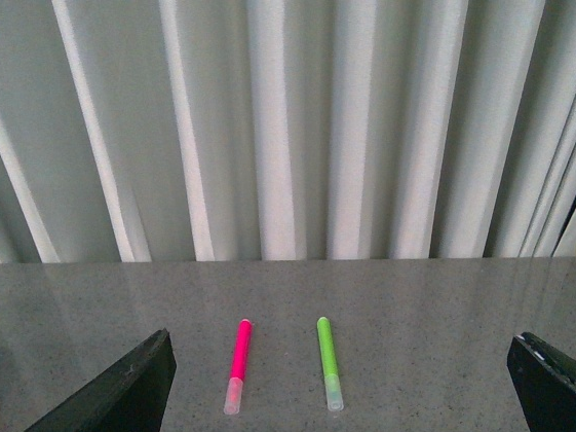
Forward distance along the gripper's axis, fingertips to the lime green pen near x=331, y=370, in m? 0.244 m
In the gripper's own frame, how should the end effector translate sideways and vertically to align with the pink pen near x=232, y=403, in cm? left: 7.7 cm, then down: 26.9 cm
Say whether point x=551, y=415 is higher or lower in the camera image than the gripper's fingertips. lower
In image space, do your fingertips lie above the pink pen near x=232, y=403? yes
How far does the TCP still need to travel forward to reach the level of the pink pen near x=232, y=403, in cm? 20.4 cm
